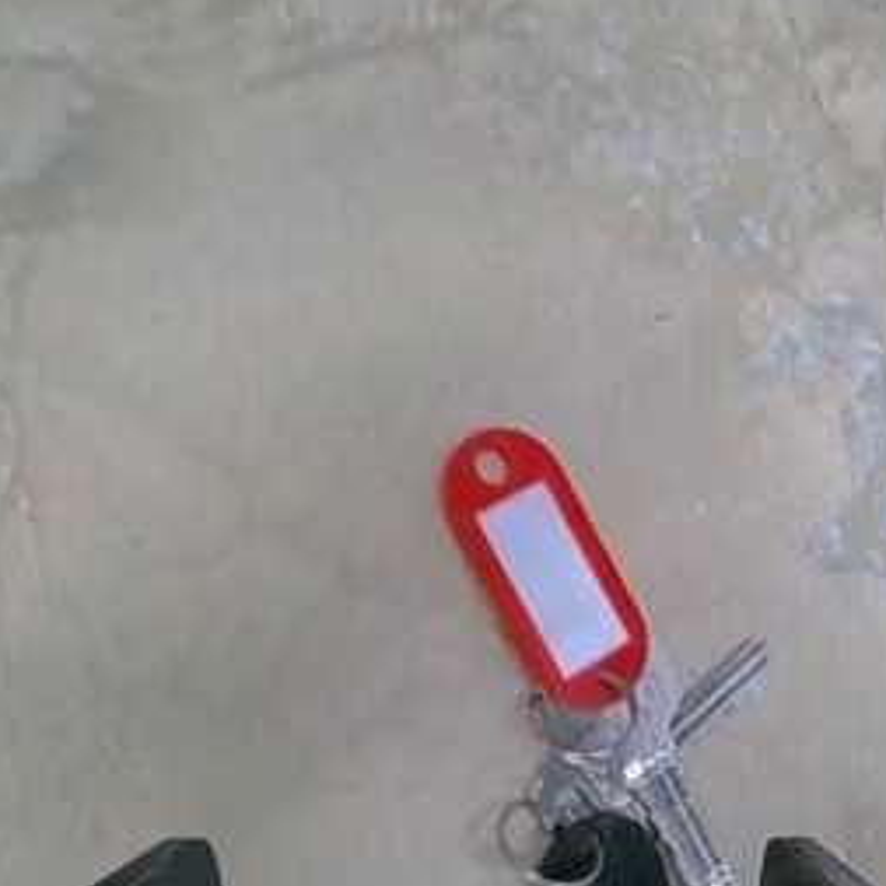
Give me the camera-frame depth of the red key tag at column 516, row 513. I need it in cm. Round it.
about 22 centimetres
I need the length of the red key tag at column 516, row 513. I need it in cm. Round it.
about 5 centimetres
